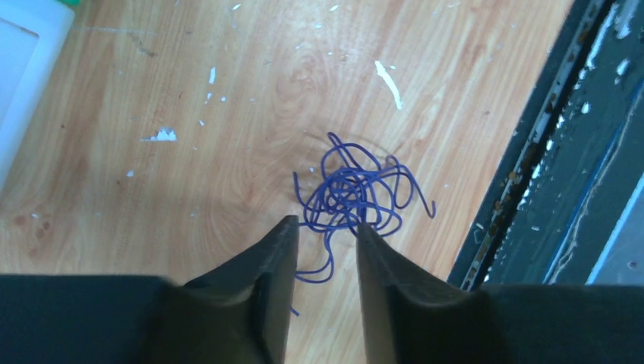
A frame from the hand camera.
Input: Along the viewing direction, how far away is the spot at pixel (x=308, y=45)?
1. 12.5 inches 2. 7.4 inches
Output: 2
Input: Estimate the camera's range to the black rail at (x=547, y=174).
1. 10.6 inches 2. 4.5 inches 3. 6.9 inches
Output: 1
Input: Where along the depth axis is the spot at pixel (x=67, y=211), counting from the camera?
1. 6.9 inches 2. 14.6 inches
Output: 1
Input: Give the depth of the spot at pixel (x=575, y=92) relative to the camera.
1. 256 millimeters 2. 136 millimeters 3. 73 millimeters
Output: 1
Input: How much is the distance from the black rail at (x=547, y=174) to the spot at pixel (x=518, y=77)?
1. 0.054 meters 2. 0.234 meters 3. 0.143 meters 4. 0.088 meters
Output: 4
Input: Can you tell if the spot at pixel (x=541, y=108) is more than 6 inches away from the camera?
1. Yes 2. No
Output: 1
